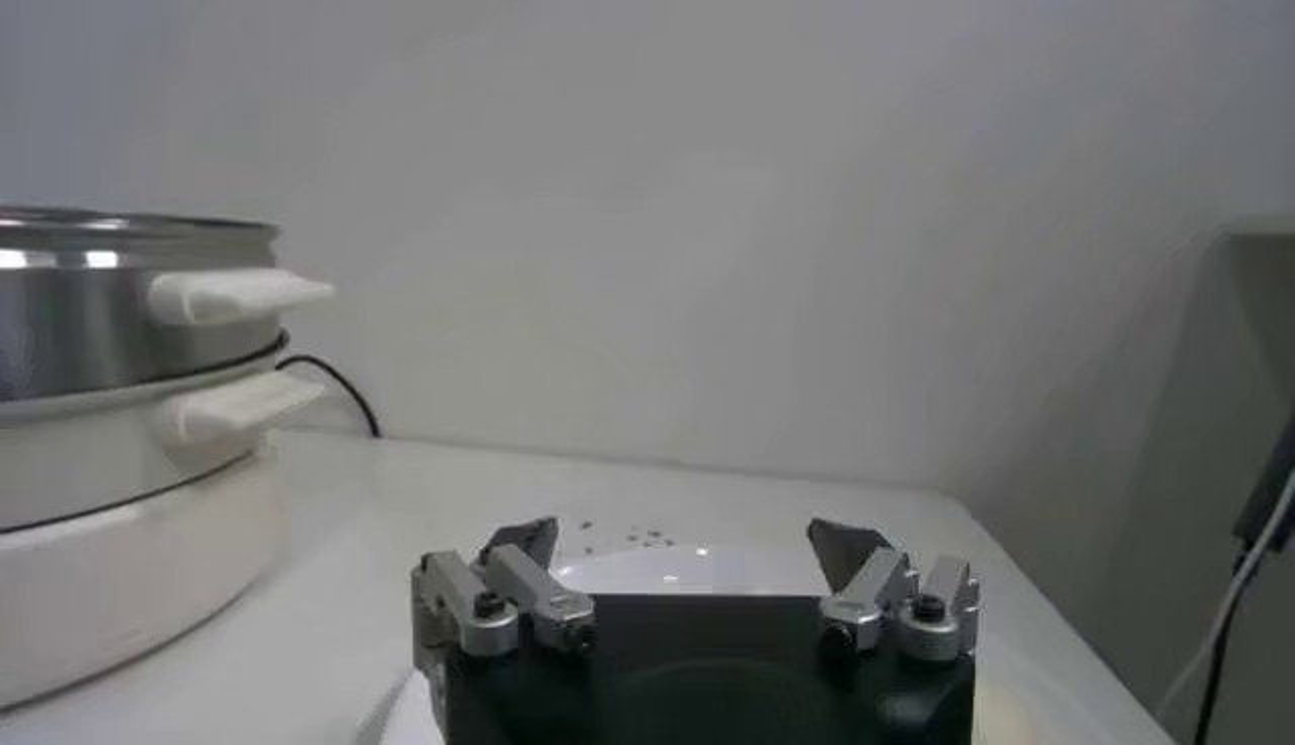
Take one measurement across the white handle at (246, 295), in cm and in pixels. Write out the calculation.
Actual size ≈ 9.2 cm
Endpoints: (148, 300), (332, 292)
Size in the image = √((332 − 148)² + (300 − 292)²) = 184 px
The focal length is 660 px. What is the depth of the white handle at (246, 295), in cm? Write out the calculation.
Depth = focal length × actual size ÷ size in the image = 660 × 9.2 ÷ 184 = 33.0 cm
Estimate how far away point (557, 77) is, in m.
0.609
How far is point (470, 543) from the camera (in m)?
0.496
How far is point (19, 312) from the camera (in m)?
0.268
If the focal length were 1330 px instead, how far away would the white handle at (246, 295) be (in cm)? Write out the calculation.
Depth = focal length × actual size ÷ size in the image = 1330 × 9.2 ÷ 184 = 66.5 cm
